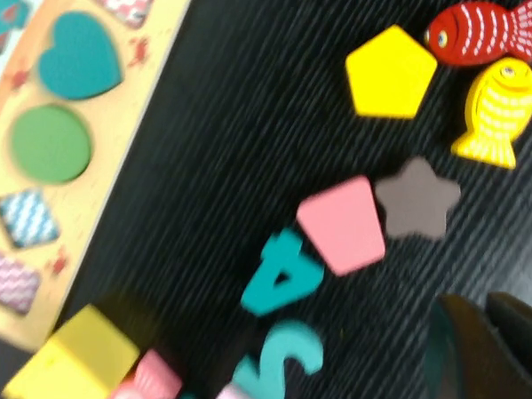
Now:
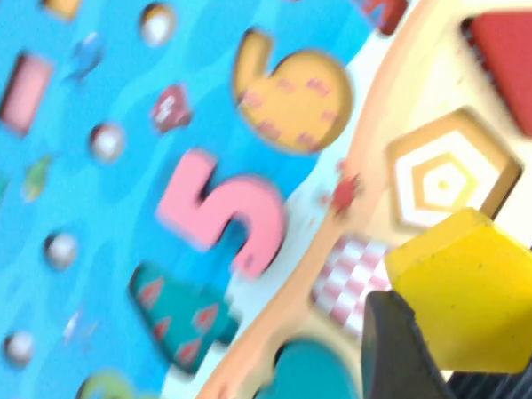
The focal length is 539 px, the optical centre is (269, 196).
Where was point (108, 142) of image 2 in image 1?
out of view
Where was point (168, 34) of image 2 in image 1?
out of view
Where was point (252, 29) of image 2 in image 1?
out of view
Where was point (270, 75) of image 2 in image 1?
out of view
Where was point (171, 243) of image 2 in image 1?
out of view
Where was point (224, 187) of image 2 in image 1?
out of view
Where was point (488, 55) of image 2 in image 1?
out of view
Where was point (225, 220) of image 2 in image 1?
out of view
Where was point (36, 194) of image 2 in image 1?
out of view
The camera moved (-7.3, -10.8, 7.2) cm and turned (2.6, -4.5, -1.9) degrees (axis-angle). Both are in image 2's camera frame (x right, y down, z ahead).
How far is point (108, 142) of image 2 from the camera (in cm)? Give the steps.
In image 1: out of view, so can't triangulate
Estimated depth ≈ 17.3 cm
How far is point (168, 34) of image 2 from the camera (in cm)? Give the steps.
In image 1: out of view, so can't triangulate
Estimated depth ≈ 16.6 cm
